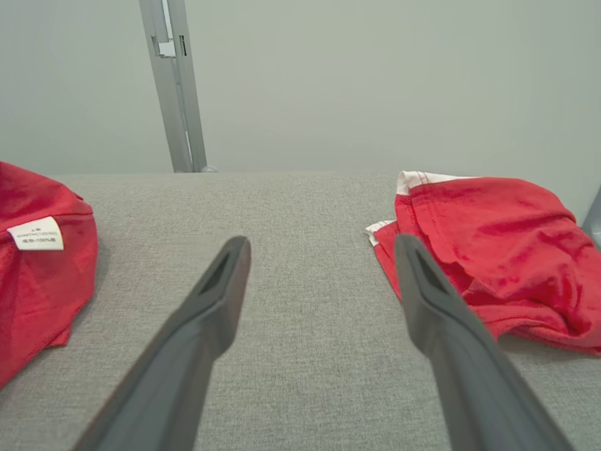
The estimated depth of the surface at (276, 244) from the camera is 12.8 inches.
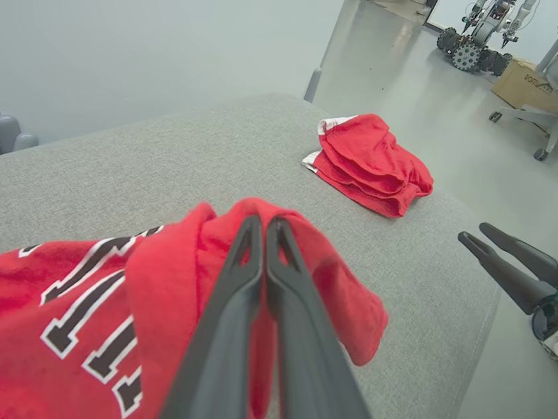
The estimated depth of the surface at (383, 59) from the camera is 101.1 inches.
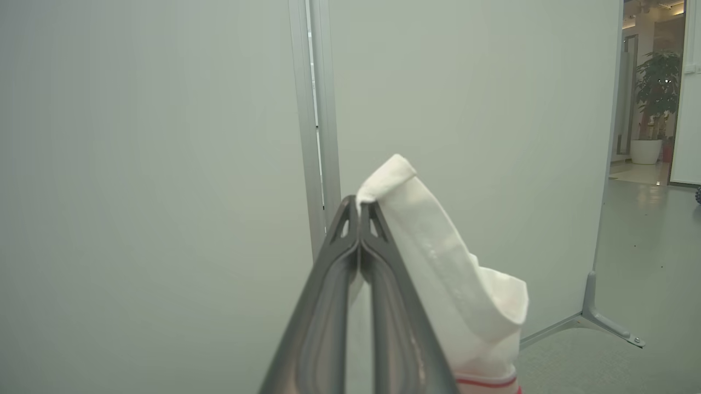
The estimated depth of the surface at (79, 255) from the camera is 17.0 inches.
